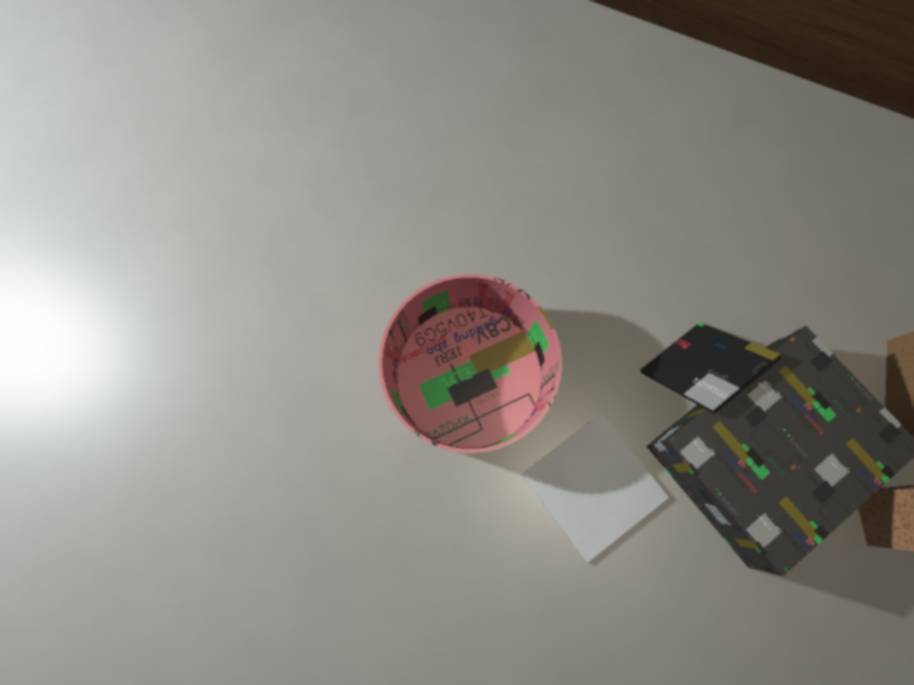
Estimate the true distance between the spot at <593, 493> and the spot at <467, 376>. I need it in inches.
5 inches

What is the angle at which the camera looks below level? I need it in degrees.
76°

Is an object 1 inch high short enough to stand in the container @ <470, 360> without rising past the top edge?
yep

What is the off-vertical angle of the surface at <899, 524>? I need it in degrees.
0°

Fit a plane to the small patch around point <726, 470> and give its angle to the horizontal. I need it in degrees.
0°

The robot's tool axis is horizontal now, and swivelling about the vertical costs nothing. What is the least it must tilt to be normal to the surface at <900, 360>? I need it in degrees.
0°

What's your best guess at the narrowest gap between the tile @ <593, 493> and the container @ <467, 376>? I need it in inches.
1 inch

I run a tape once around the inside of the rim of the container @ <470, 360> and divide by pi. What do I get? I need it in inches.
5 inches

